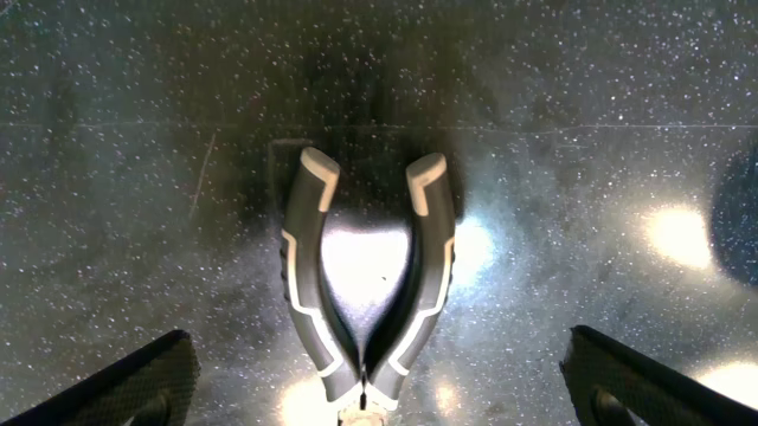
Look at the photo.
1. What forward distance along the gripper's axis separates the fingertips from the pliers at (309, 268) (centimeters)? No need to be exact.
3 cm
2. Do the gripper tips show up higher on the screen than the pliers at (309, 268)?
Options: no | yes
no
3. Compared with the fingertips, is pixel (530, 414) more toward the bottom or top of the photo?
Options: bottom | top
bottom
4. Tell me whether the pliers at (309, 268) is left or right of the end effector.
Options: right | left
left
